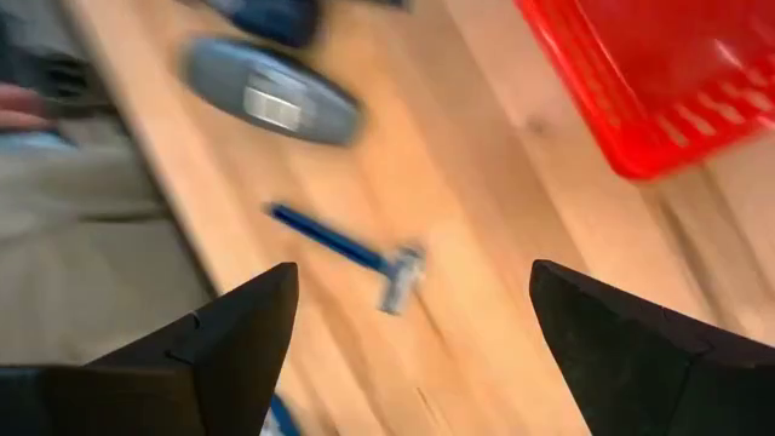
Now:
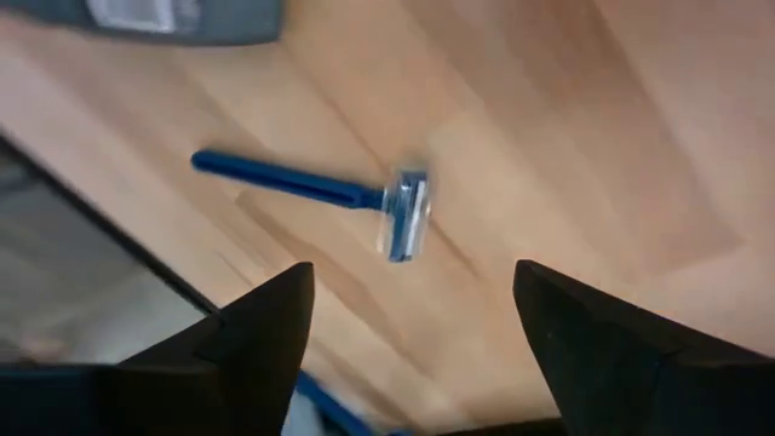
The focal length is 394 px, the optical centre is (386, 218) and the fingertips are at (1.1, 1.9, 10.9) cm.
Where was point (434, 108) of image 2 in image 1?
[433, 211]
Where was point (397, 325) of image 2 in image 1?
[375, 374]
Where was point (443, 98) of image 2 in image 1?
[440, 207]
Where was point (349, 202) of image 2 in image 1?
[361, 260]
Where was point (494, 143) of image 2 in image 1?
[469, 244]
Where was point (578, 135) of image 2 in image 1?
[523, 250]
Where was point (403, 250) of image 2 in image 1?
[391, 306]
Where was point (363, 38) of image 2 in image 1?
[399, 159]
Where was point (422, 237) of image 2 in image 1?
[408, 302]
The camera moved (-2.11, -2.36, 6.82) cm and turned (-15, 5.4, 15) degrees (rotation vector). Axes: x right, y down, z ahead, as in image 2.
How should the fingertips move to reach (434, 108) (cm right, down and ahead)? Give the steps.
Same point in image 1: (433, 211)
Lens distortion: small
With the camera's turn undone = (433, 211) rotated by (15, -5.4, -15) degrees = (380, 99)
Parallax in x = 380 - 434 = -54 px
Pixels from centre = 380 - 386 = -6 px
Depth = (focal length · move right - pixels from centre · move ahead) / parallax = (394 · (-2.11) - (-6) · 6.82) / (-54) = (-831.34 - (-40.92)) / (-54) = -790.42 / (-54) = 14.6 cm
Right of the camera = (x - centre x) · depth / focal length = (434 - 386) · 14.6 / 394 = 1.8 cm
Down from the camera = (y - centre y) · depth / focal length = (108 - 218) · 14.6 / 394 = -4.1 cm
From the fingertips = (right, down, depth) - fingertips = (1.8, -4.1, 14.6) - (1.1, 1.9, 10.9) = (0.7, -6.0, 3.7) cm
Would the fingertips close on that exact spot? no
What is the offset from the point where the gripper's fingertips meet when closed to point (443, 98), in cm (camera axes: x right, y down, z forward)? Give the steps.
Same point in image 1: (440, 207)
Lens distortion: small
With the camera's turn undone = (440, 207) rotated by (15, -5.4, -15) degrees = (386, 93)
Parallax in x = 386 - 443 = -57 px
Pixels from centre = 386 - 386 = 0 px
Depth = (focal length · move right - pixels from centre · move ahead) / parallax = (394 · (-2.11) - 0 · 6.82) / (-57) = (-831.34 - 0) / (-57) = -831.34 / (-57) = 14.6 cm
Right of the camera = (x - centre x) · depth / focal length = (443 - 386) · 14.6 / 394 = 2.1 cm
Down from the camera = (y - centre y) · depth / focal length = (98 - 218) · 14.6 / 394 = -4.4 cm
From the fingertips = (right, down, depth) - fingertips = (2.1, -4.4, 14.6) - (1.1, 1.9, 10.9) = (1.0, -6.3, 3.7) cm
Would the fingertips close on that exact spot? no
